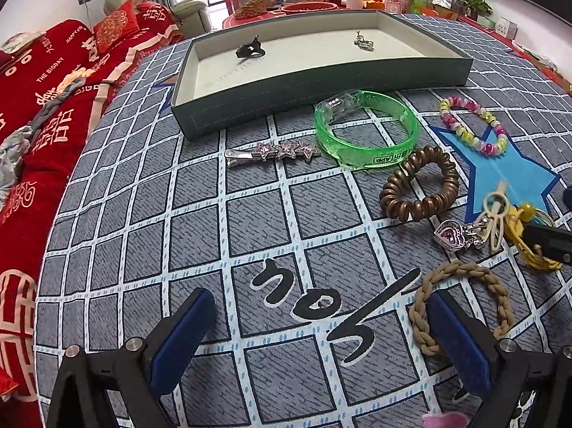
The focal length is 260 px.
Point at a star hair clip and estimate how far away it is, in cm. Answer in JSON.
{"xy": [276, 151], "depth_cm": 15.8}
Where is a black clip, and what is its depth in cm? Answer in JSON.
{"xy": [249, 50], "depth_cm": 24.9}
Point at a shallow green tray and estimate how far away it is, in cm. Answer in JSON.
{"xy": [318, 70], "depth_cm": 16.9}
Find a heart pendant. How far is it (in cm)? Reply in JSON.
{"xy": [450, 236], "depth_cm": 12.5}
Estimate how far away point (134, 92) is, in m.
0.262
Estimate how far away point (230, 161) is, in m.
0.163
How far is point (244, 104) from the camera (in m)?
0.173
